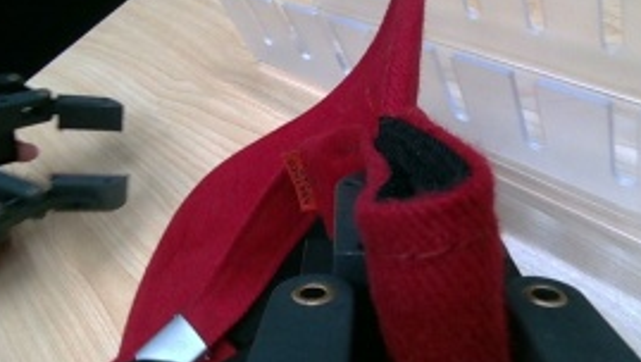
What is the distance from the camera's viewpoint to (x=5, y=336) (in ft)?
1.006

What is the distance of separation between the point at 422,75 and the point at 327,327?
0.186m

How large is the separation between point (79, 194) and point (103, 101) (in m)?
0.081

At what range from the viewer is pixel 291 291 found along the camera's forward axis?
76mm

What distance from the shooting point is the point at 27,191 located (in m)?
0.268

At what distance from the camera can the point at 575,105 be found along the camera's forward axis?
0.177m

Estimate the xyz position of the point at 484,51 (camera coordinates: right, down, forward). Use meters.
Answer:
(0.094, -0.074, 0.290)

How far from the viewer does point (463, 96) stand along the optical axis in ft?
0.730

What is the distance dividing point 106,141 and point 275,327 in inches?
14.10

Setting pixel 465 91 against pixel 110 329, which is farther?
pixel 110 329

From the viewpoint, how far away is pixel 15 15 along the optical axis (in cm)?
62.0

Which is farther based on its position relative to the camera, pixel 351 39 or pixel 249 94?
pixel 249 94

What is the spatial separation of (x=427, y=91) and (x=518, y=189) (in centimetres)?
6.3

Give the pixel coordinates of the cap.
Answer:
(425, 222)

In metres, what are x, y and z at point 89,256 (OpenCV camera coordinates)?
(-0.141, 0.046, 0.321)

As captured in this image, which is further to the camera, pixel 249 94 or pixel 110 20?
pixel 110 20

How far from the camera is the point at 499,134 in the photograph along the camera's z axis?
0.744 ft

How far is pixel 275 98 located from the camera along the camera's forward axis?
34.5 cm
